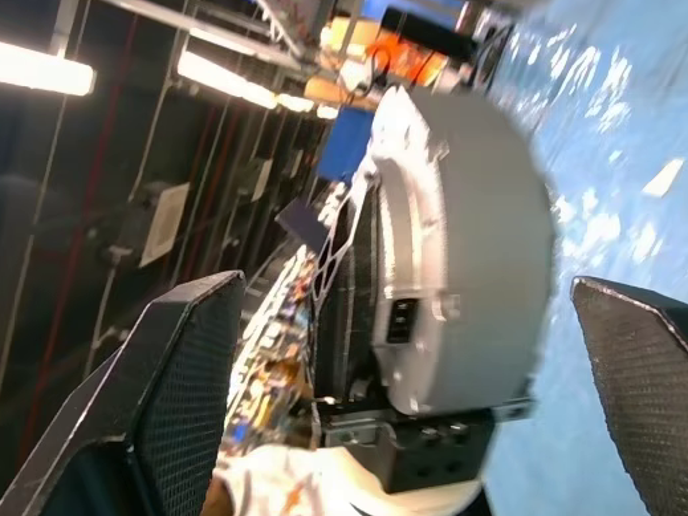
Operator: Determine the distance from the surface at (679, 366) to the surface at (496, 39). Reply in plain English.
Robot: I get 41.0 inches.
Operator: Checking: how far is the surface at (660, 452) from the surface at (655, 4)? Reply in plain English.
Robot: My estimate is 18.5 inches.
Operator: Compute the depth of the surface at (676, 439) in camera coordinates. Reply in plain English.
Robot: Approximately 2.9 inches.
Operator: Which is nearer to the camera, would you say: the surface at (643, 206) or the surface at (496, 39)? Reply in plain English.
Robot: The surface at (643, 206) is in front.
